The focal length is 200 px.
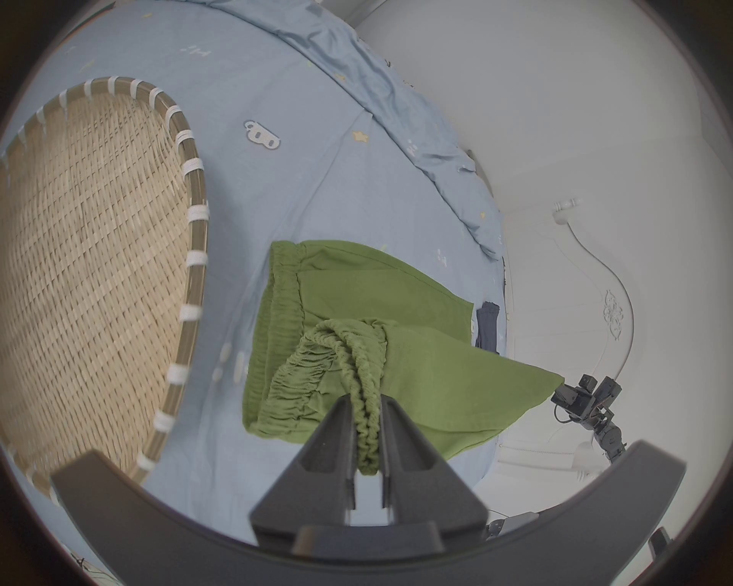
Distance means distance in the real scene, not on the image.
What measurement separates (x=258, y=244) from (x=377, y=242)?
0.171 m

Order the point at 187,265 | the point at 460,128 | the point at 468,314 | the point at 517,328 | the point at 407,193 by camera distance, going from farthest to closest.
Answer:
the point at 460,128 → the point at 517,328 → the point at 468,314 → the point at 407,193 → the point at 187,265

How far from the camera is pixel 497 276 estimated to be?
0.839 metres

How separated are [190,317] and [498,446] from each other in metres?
1.135

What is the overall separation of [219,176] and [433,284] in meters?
0.364

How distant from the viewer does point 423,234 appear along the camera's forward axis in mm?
393

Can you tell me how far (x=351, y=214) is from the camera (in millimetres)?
262

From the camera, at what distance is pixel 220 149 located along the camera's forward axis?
0.484 feet

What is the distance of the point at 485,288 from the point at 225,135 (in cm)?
80.7

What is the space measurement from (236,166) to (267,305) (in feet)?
0.491

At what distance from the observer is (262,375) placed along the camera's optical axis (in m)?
0.147

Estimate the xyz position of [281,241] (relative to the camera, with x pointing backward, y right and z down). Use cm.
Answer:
(-17.9, -8.2, -5.0)

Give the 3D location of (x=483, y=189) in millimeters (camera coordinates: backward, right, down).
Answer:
(-667, 470, -418)

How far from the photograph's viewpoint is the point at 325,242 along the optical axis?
0.206m

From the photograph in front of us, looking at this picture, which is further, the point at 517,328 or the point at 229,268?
the point at 517,328

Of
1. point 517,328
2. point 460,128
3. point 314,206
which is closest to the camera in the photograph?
point 314,206

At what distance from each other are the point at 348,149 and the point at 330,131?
1.62 inches

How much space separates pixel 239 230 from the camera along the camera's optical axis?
16.0cm

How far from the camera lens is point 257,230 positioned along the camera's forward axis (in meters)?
0.172

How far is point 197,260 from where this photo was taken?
3.10 inches

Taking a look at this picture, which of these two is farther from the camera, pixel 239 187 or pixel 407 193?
pixel 407 193

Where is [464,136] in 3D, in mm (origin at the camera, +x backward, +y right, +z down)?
(-1073, 692, -1109)

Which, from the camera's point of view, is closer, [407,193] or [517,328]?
[407,193]
